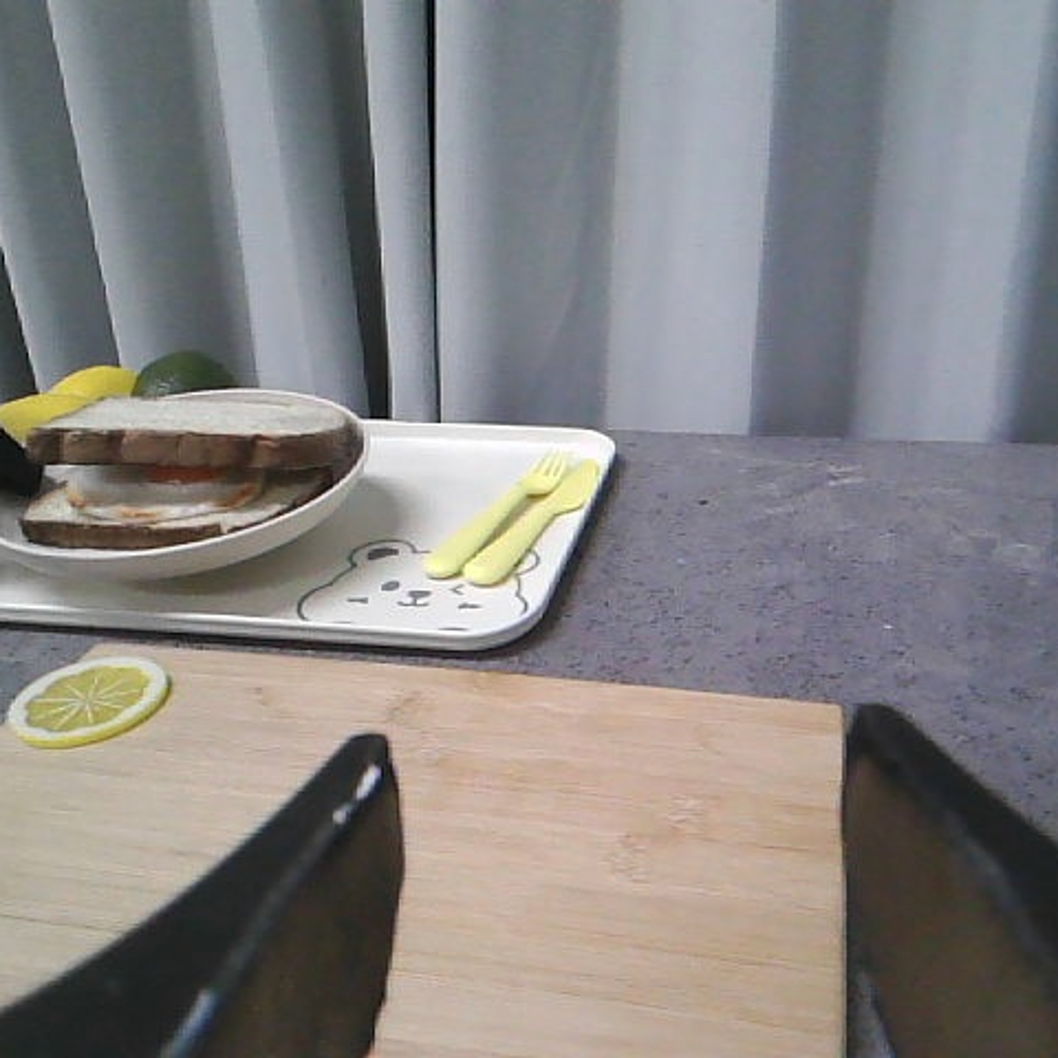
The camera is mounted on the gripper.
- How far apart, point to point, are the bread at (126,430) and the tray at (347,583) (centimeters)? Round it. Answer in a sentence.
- The 3D distance between the bread at (126,430) and the tray at (347,583) comes to 13 cm.
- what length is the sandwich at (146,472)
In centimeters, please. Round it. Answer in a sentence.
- The overall length of the sandwich at (146,472) works out to 16 cm.
